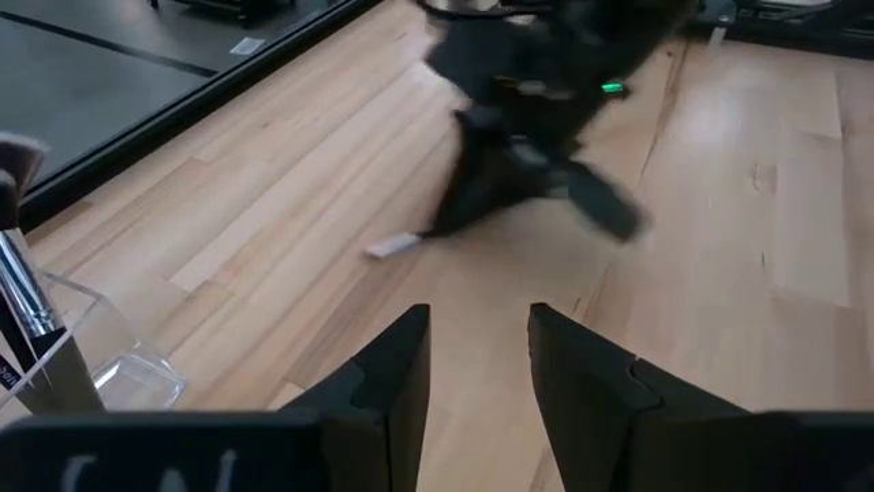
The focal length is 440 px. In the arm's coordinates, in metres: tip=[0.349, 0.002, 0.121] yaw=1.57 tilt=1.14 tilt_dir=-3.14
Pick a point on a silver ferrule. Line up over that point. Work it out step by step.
Silver ferrule: pixel (29, 301)
Spot straight below the gripper: below the image
Gap right in the image ≈ -0.184 m
Gap up in the image ≈ 0.050 m
Image right, in the arm's axes = (cos(yaw), sin(yaw)) = (cos(1.57), sin(1.57)) = (0.001, 1.000)
Image up, in the arm's axes = (-sin(yaw), cos(yaw)) = (-1.000, 0.001)
Move = gap right · image right + gap up · image up = -0.184 · (0.001, 1.000) + 0.050 · (-1.000, 0.001) = (-0.050, -0.184) m
Target = tip + move = (0.349, 0.002) + (-0.050, -0.184) = (0.299, -0.182) m
Length of the move = √((-0.050)² + (-0.184)²) = 0.191 m
Lined up to begin with (within 0.02 m)? 0.191 ≥ 0.02, so no
